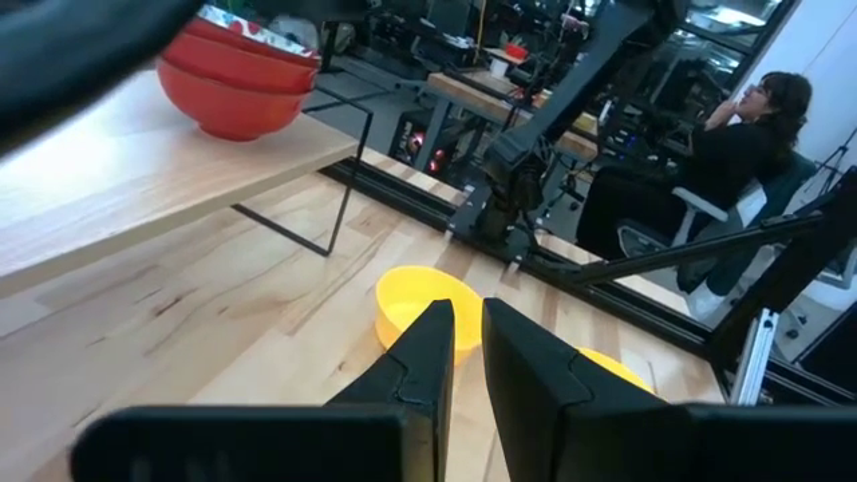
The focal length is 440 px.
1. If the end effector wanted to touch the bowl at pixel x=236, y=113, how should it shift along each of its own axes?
Left: 150 mm, up: 39 mm, forward: 225 mm
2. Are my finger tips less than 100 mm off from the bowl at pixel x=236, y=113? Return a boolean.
False
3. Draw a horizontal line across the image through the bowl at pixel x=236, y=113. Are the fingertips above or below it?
Below
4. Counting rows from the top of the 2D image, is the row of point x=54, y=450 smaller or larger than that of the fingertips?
Larger
